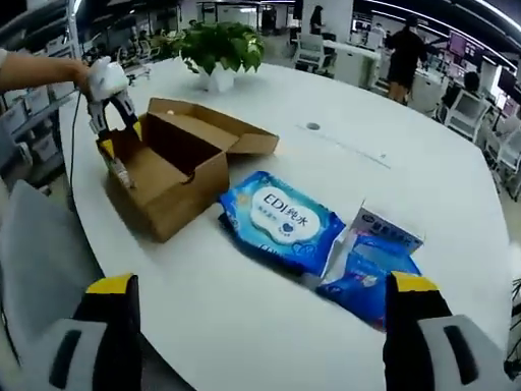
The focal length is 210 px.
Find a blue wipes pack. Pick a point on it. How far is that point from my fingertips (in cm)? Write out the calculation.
Where the fingertips would meet: at (279, 271), depth ≈ 12.8 cm
Blue wipes pack: at (271, 217), depth ≈ 30.6 cm
Forward = object depth - fingertip depth = 30.6 - 12.8 = 17.8 cm
Right of the fingertips ≈ 0.3 cm
Down from the fingertips ≈ -0.7 cm
Total distance = √(forward² + right² + down²) = √(17.8² + 0.3² + (-0.7)²) = 17.8 cm
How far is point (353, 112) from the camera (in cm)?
68.0
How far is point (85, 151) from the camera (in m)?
0.505
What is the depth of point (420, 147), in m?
0.542
